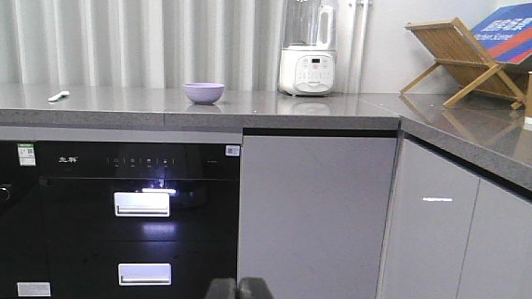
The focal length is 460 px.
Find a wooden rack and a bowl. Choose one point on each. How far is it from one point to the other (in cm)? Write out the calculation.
Wooden rack: pixel (456, 50), depth ~ 159.9 cm
Bowl: pixel (199, 92), depth ~ 143.8 cm
Gap across the image ~ 88.5 cm
Depth gap = 159.9 - 143.8 = 16.1 cm
Total distance = sqrt(gap across the image**2 + depth gap**2) = sqrt(88.5**2 + 16.1**2) = 90.0 cm
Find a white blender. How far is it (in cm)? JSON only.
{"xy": [309, 48], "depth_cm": 170.8}
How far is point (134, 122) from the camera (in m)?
1.312
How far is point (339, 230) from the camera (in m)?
1.472
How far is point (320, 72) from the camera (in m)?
1.716
